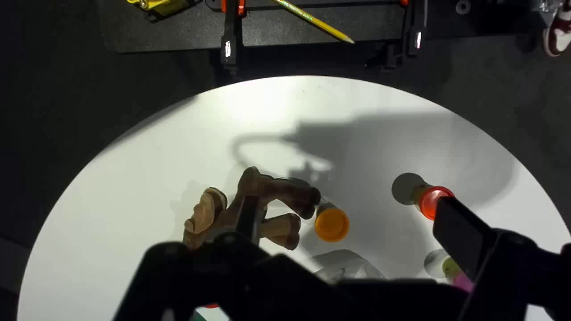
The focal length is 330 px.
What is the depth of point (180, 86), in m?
1.247
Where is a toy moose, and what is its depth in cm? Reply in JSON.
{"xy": [262, 188], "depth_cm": 47.4}
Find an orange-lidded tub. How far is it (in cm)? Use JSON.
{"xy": [332, 225], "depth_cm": 47.2}
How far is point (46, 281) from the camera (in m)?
0.561
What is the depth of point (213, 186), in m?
0.526
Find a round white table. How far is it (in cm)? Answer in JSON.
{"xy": [146, 169], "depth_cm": 52.1}
